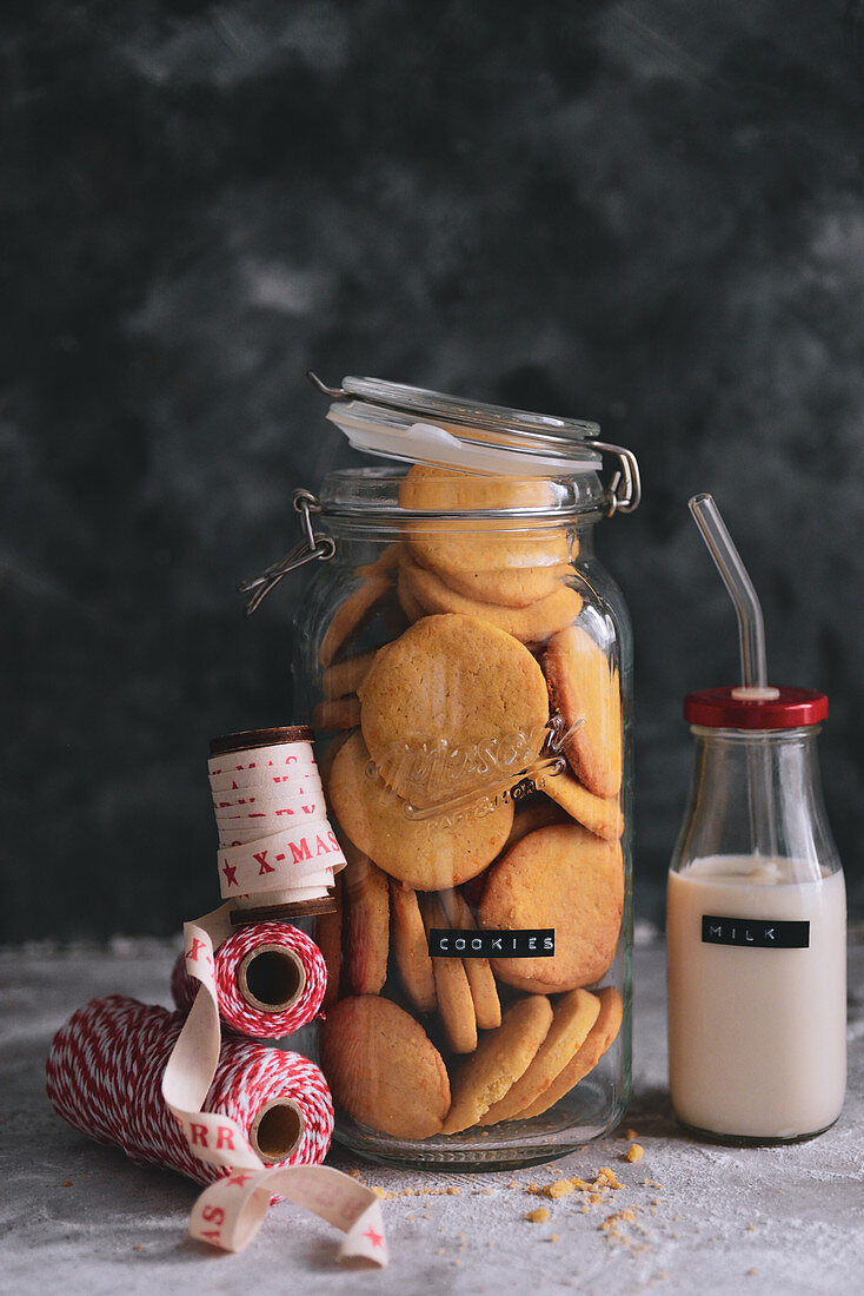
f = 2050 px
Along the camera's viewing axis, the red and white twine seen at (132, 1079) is sixty-seven centimetres out.
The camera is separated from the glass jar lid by sixty-six centimetres.
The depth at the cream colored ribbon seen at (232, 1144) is sixty-three centimetres.
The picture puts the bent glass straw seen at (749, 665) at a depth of seventy centimetres.
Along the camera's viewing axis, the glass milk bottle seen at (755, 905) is sixty-eight centimetres out.
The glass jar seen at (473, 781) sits sixty-five centimetres from the camera.
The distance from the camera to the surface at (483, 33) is eighty-nine centimetres.
